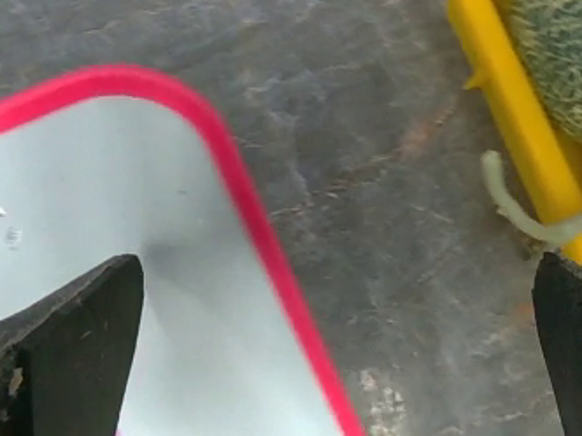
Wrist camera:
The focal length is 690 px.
How do the surface at <304, 368> and the surface at <149, 191> compare, which is closer to the camera? Answer: surface at <149, 191>
Estimate depth: the surface at <18, 424>. Measure in centimetres. Leave out the unit. Answer: 9.8
In this photo, does the surface at <489, 303> lie less than 70 centimetres from the point the shot was taken from? Answer: yes
Find the depth of the surface at <139, 153>. Measure in centimetres. Leave out the unit. Answer: 16.1
What's the depth to the surface at <107, 384> in centimetres? Leave out the unit. Answer: 13.4
